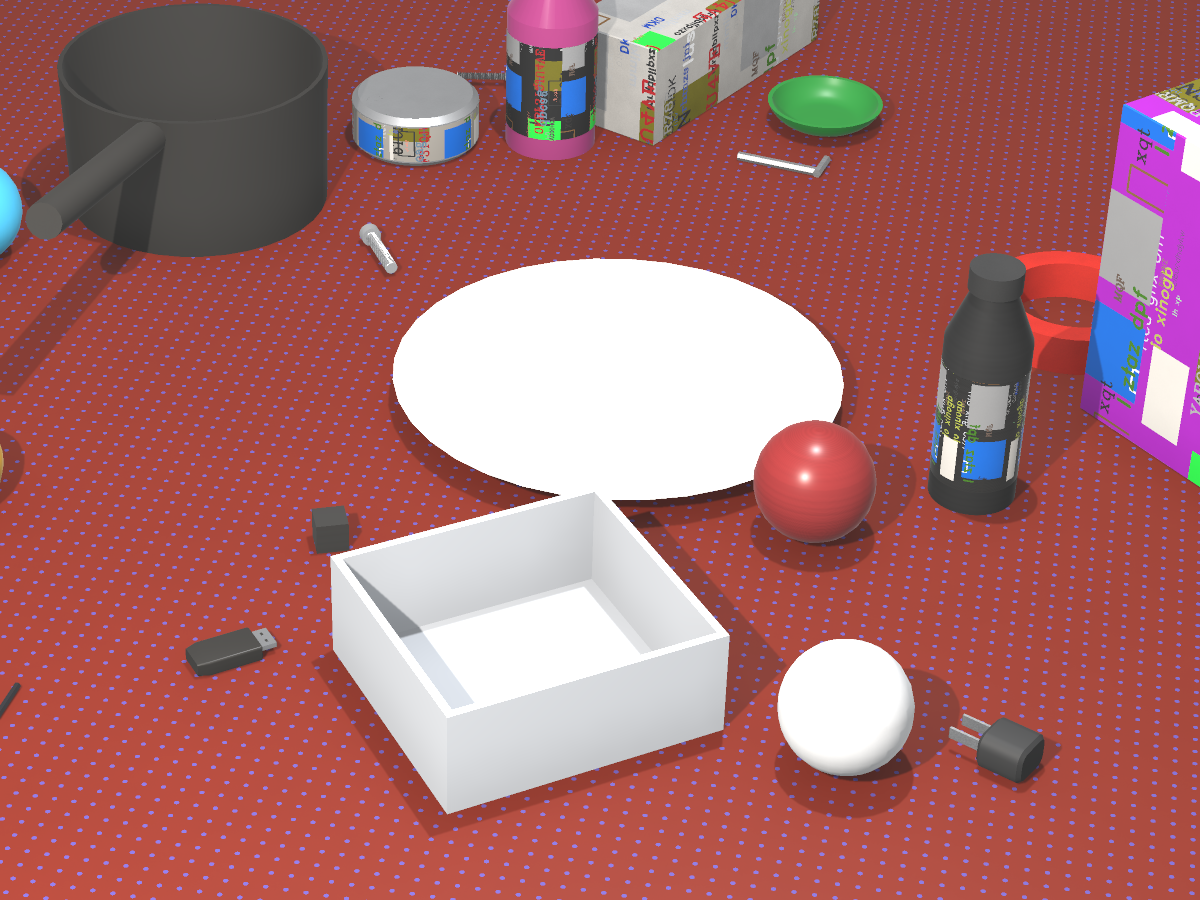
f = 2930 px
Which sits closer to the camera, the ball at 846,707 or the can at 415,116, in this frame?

the ball

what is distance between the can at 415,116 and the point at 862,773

~68 centimeters

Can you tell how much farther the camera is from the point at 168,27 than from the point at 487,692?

~45 centimeters

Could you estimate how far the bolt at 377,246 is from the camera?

~184 centimeters

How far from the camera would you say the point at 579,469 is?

~164 centimeters

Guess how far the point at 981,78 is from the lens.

~208 centimeters

